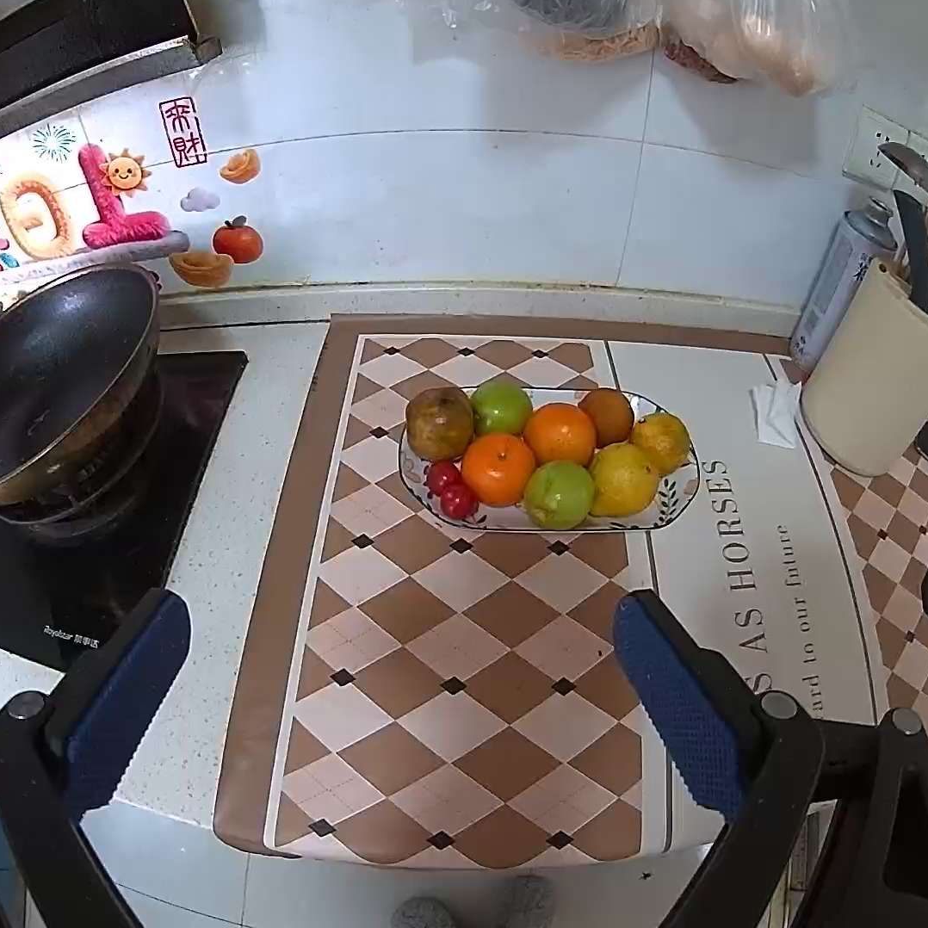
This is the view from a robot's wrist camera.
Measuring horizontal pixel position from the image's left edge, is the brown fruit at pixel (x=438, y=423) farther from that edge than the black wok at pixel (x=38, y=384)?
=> yes
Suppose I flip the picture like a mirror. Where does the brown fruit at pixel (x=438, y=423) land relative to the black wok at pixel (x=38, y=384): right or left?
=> left
